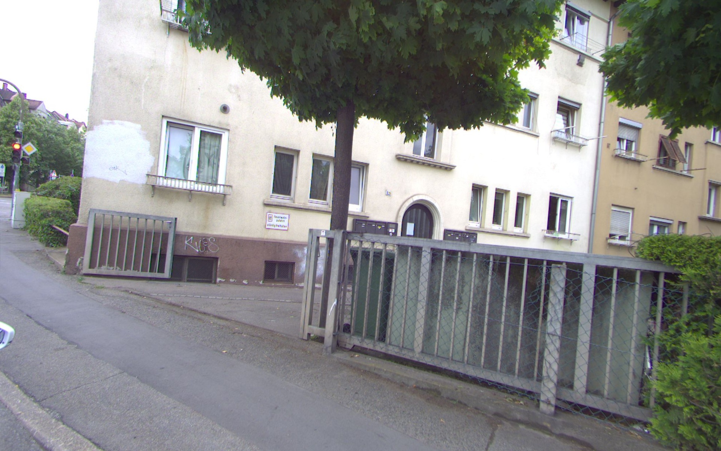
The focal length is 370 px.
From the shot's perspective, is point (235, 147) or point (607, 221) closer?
point (235, 147)

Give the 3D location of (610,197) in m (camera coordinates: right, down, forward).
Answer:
(8.55, -1.27, 12.76)

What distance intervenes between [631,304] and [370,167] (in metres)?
6.71

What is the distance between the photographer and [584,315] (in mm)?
2842

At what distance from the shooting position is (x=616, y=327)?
278 cm

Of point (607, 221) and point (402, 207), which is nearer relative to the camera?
point (402, 207)

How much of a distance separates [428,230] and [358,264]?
5965 mm

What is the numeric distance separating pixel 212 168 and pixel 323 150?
2.38 m

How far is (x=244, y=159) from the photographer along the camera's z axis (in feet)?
25.2

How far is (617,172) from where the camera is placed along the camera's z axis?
42.0ft

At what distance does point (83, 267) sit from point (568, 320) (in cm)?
736

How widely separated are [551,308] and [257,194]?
634 centimetres

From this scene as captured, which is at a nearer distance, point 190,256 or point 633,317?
point 633,317

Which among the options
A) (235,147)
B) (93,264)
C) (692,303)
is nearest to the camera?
(692,303)

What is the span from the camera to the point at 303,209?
8229 millimetres

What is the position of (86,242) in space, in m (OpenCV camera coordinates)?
(-4.77, 0.12, 6.40)

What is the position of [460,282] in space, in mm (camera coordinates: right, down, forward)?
(880, 405, 3327)

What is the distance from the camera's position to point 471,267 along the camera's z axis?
11.1 feet

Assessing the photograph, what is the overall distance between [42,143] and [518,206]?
227 feet

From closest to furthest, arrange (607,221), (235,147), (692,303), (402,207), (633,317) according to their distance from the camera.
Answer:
(692,303) < (633,317) < (235,147) < (402,207) < (607,221)

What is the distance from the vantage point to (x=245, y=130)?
7671mm

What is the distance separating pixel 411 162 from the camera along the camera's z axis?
933 cm

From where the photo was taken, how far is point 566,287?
9.15ft
